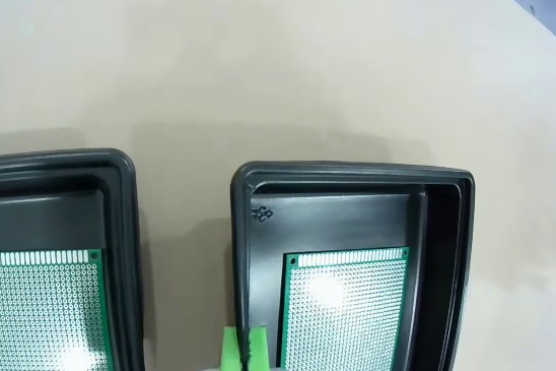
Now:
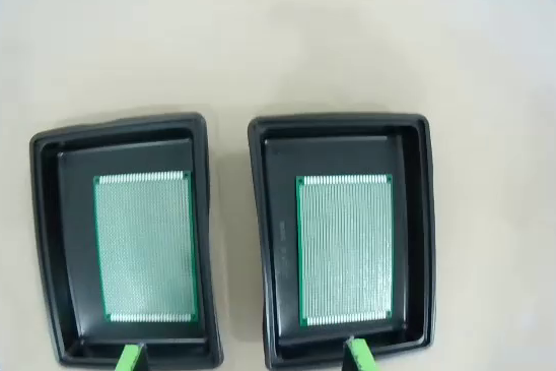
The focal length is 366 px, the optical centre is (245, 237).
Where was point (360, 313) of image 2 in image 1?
out of view
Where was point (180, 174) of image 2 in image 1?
[83, 254]
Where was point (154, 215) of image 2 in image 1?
[47, 324]
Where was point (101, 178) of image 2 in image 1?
out of view
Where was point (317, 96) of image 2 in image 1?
[317, 125]
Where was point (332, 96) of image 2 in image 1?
[338, 127]
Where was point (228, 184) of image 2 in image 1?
[171, 271]
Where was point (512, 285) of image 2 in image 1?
[505, 356]
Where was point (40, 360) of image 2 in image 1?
out of view
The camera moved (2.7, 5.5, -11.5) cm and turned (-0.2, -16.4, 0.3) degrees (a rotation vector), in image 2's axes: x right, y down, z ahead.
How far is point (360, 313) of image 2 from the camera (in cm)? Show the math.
Same point in image 1: out of view, so can't triangulate
Depth ≈ 29.3 cm
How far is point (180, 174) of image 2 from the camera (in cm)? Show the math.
Same point in image 1: (83, 254)
Lens distortion: too large to triangulate
Depth ≈ 27.4 cm
